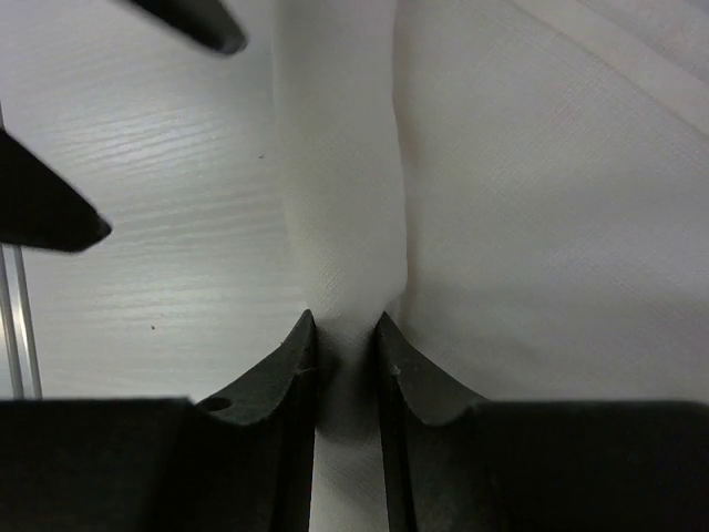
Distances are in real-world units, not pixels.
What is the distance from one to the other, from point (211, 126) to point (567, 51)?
12.9 cm

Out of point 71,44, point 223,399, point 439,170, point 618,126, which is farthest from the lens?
point 71,44

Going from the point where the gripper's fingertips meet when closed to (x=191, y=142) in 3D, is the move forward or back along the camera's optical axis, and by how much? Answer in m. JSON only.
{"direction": "forward", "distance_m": 0.029}

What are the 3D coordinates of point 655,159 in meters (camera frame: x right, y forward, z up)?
(0.081, 0.115, 0.029)

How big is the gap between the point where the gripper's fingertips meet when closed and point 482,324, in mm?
45

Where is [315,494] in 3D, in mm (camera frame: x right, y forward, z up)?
(-15, 172, -91)

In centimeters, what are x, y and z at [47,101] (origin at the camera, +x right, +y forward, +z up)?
(-15.0, 21.1, 8.2)

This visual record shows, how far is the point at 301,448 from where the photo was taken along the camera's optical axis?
0.099m

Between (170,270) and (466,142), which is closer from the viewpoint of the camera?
(466,142)

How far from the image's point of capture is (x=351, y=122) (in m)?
0.148

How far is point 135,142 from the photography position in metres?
0.190

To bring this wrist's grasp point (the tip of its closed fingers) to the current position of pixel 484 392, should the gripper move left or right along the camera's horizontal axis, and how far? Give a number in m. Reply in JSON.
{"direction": "right", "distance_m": 0.045}

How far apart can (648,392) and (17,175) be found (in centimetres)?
16.8

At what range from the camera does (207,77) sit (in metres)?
0.171

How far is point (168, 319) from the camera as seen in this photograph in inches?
7.65

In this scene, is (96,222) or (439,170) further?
(439,170)

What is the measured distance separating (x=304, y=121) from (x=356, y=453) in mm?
123

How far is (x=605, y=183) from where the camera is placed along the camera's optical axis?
0.120 metres

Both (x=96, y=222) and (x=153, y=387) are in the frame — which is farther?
(x=153, y=387)

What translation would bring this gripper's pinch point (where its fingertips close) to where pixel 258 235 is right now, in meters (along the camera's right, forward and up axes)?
(-0.035, 0.020, 0.033)

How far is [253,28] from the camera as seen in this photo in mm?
160

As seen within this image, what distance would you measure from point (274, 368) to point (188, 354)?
0.108 meters

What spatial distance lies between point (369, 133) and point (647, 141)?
0.081 metres

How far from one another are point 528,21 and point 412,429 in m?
0.119

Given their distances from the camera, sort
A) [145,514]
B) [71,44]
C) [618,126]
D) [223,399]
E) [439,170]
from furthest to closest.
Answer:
1. [71,44]
2. [439,170]
3. [618,126]
4. [223,399]
5. [145,514]

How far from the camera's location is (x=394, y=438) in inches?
3.65

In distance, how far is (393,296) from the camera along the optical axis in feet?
0.476
